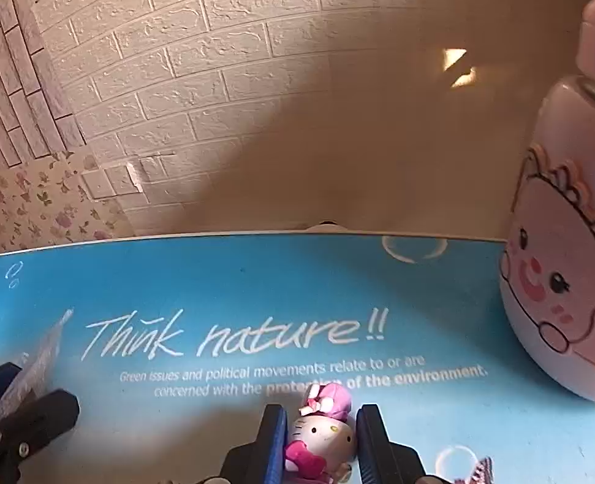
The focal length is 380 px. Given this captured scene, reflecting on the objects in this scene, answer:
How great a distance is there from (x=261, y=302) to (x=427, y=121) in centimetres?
58.7

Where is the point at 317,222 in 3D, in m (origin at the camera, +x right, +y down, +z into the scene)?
(0.044, -0.044, 0.859)

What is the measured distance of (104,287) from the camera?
0.669 ft

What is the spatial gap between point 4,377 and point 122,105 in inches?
28.80

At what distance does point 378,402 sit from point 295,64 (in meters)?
0.623

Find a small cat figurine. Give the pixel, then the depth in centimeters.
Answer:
[318,438], 10.2 centimeters

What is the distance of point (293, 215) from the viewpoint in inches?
33.83

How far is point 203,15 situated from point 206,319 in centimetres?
62.1

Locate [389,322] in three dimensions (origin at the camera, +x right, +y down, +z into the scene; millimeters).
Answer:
(39, 33, 153)

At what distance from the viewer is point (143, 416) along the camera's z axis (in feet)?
0.440

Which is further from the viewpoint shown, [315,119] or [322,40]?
[315,119]

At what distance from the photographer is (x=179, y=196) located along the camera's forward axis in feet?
2.893

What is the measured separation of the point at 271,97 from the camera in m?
0.673

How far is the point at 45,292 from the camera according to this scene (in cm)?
21.5

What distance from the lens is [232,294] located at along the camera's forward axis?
18.0 cm

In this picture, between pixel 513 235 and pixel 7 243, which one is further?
pixel 7 243

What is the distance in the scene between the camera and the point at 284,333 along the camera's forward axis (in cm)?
15.7

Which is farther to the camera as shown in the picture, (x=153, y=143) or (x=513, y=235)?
(x=153, y=143)
